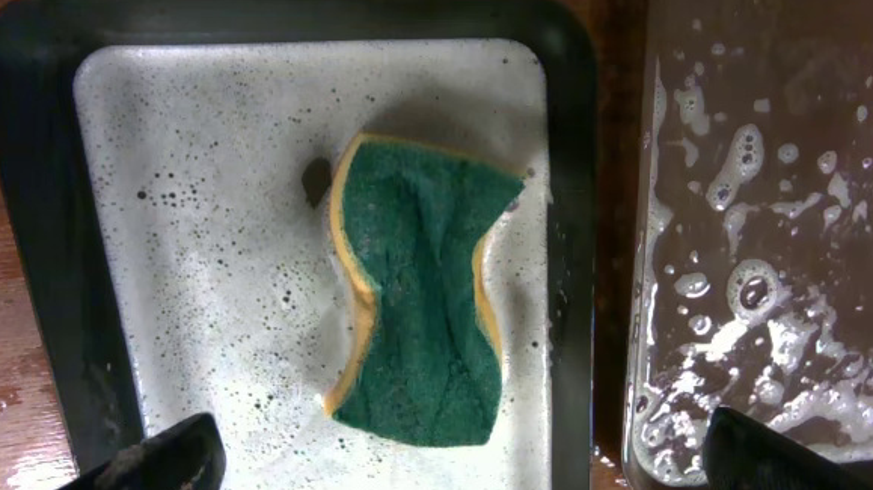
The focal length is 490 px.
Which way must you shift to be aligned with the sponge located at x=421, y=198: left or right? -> left
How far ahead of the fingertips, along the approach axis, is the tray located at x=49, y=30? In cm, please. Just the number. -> 9.9
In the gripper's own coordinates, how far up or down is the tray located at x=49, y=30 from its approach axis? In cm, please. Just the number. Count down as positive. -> -7.1
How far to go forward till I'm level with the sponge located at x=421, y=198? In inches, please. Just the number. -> 3.8
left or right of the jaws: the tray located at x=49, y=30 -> left
